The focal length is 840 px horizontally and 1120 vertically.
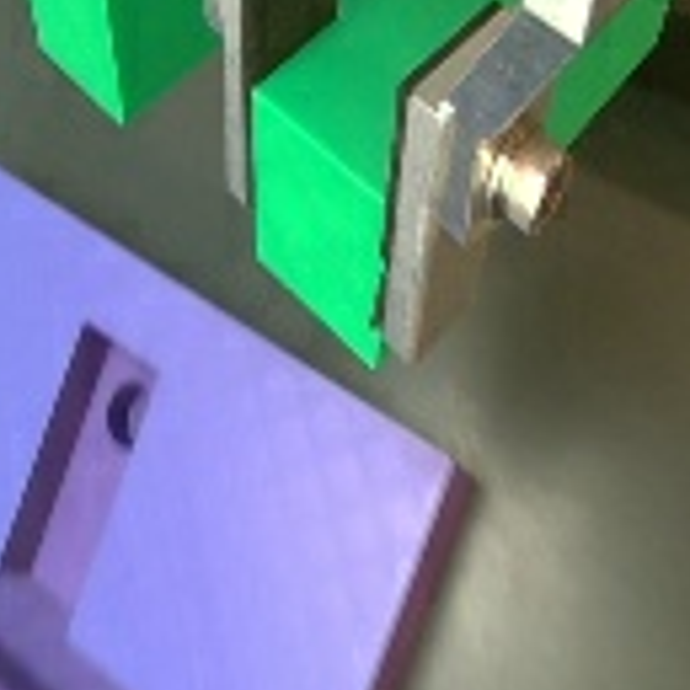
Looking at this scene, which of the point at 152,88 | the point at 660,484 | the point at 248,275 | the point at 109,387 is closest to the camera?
the point at 152,88

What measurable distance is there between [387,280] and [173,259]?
217mm

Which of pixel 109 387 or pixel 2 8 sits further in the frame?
pixel 2 8

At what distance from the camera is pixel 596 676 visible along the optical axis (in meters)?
0.279

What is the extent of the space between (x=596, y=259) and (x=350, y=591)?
12.5 cm

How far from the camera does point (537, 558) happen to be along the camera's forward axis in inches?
11.40

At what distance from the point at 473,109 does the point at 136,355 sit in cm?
18.8

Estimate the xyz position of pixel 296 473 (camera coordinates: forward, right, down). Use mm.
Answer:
(261, -15, 30)

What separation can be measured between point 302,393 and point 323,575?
0.141ft

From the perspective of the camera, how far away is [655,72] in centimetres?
29.0

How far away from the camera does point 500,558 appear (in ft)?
0.961

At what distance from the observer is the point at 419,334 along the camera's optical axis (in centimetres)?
14.1

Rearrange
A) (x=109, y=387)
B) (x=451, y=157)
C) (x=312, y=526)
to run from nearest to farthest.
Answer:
1. (x=451, y=157)
2. (x=312, y=526)
3. (x=109, y=387)

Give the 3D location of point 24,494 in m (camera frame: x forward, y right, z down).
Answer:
(0.288, -0.113, 0.040)

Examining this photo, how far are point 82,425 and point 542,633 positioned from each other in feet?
0.570

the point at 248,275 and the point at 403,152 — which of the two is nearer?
the point at 403,152

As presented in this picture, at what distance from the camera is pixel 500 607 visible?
11.44 inches

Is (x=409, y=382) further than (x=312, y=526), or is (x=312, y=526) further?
(x=409, y=382)

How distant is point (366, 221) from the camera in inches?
5.59

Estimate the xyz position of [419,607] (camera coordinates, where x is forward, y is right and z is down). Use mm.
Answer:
(277, 25, 65)

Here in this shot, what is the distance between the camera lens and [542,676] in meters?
0.283

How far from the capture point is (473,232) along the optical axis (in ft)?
0.414

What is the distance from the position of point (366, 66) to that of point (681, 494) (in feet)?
0.596
